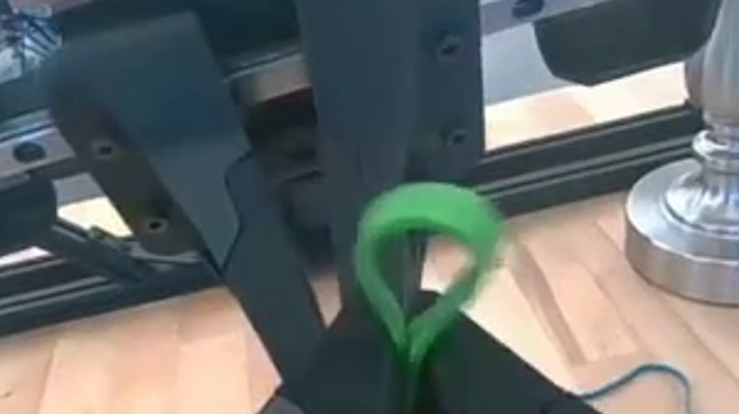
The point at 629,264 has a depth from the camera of 55 centimetres.
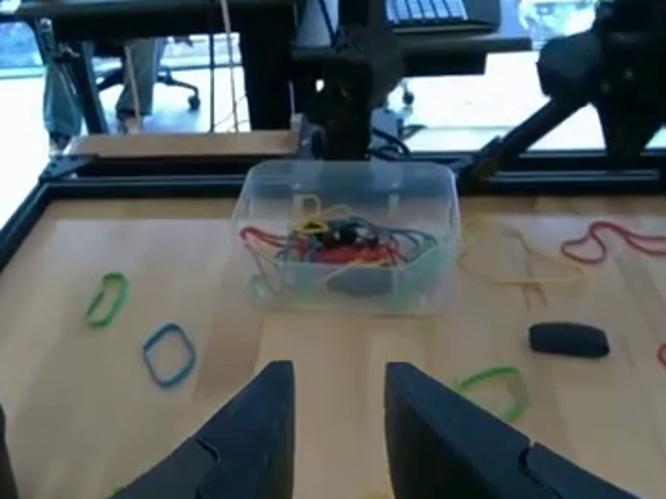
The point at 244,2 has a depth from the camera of 90 centimetres.
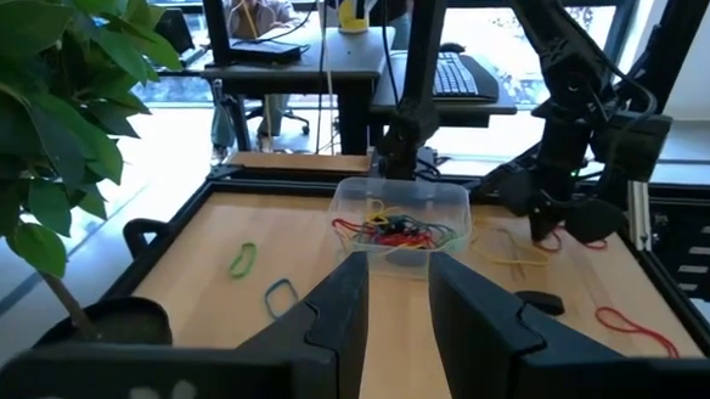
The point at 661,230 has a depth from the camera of 68 centimetres.
